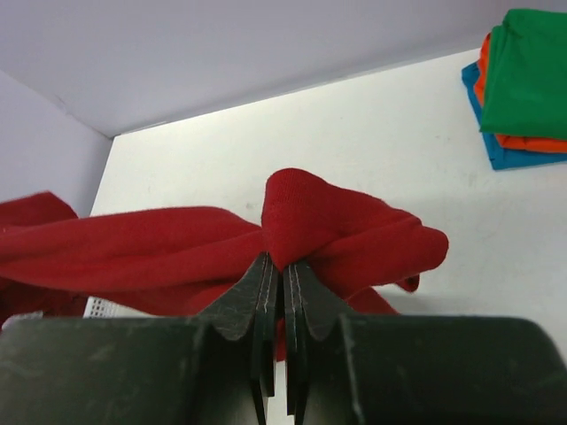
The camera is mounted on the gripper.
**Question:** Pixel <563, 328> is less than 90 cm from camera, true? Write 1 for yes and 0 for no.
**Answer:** 1

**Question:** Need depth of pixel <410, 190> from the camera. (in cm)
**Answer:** about 54.6 cm

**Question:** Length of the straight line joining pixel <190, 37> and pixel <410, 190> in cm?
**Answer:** about 48.9 cm

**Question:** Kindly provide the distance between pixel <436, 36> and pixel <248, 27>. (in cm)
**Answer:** about 33.6 cm

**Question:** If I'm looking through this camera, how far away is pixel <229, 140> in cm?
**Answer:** about 77.0 cm

